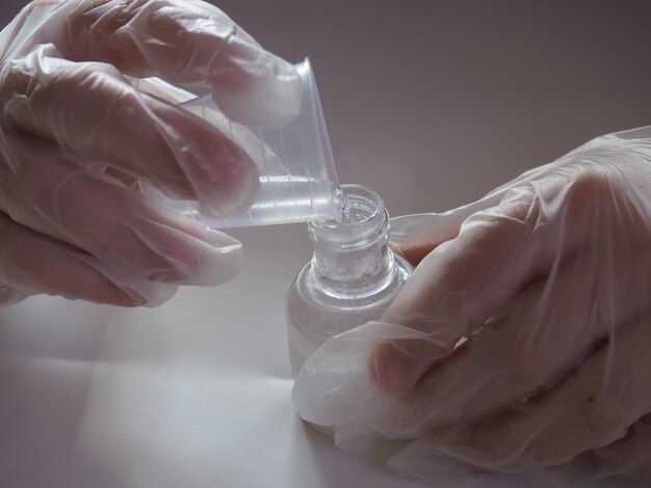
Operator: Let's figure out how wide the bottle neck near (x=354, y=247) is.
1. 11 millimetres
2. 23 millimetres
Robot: 2.
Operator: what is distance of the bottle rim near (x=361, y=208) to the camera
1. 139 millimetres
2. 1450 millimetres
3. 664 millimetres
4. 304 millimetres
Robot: 4.
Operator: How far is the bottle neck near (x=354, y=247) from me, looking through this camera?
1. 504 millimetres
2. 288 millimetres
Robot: 2.
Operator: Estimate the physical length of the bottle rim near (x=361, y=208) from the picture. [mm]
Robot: 20 millimetres.
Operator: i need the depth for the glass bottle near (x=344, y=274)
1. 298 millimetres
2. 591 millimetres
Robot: 1.
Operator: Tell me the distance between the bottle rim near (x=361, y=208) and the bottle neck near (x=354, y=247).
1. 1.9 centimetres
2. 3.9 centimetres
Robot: 1.
